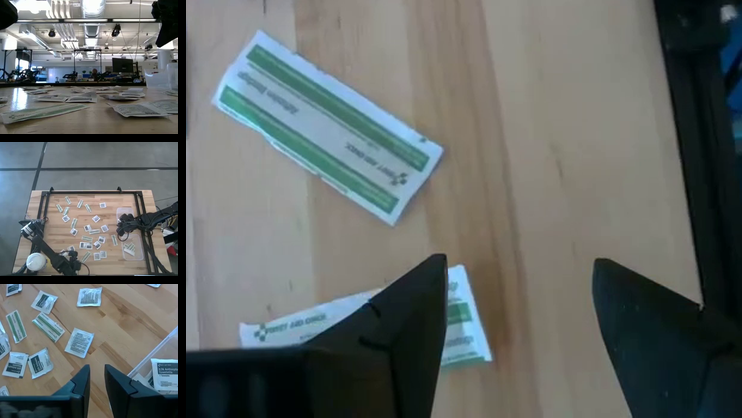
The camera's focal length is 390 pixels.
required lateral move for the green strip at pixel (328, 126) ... Left.
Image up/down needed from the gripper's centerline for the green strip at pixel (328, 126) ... Up.
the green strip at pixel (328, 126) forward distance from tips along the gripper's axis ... 2.1 inches.
